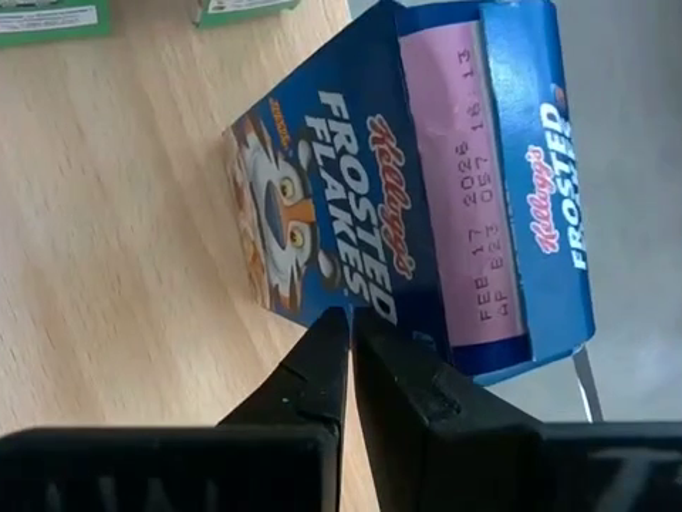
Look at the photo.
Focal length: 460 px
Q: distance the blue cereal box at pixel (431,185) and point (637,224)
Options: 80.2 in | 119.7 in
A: 80.2 in
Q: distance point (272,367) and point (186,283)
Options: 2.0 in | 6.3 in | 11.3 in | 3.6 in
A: 2.0 in
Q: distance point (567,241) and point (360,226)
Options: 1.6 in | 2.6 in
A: 1.6 in
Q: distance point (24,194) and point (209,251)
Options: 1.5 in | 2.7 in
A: 2.7 in
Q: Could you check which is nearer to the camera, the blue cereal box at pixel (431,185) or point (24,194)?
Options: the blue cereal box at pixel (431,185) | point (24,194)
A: the blue cereal box at pixel (431,185)
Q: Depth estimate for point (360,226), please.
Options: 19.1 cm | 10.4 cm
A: 10.4 cm
